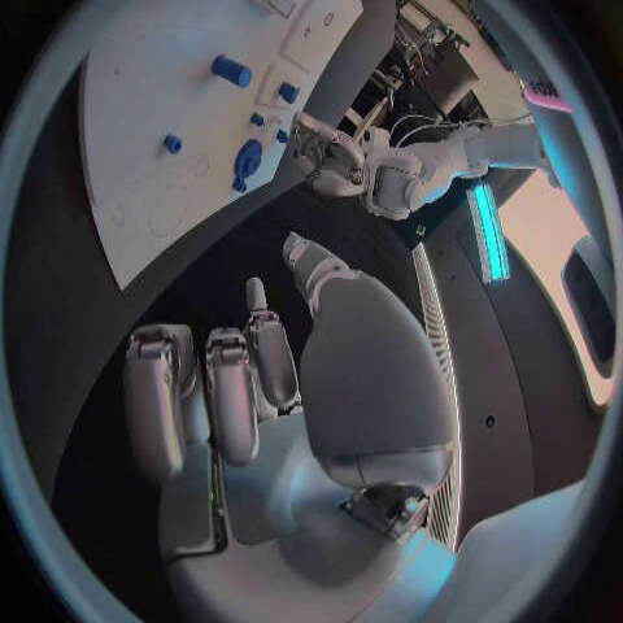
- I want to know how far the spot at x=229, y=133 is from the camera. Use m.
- 0.18 m
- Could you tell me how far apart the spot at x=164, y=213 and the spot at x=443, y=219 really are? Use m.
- 3.31 m
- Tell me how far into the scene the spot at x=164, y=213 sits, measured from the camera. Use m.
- 0.16 m
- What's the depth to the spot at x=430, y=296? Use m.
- 1.80 m
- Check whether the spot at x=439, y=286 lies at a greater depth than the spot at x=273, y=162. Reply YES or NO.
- YES
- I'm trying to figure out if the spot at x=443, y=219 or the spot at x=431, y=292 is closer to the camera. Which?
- the spot at x=431, y=292
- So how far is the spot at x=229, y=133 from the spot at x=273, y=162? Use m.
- 0.19 m
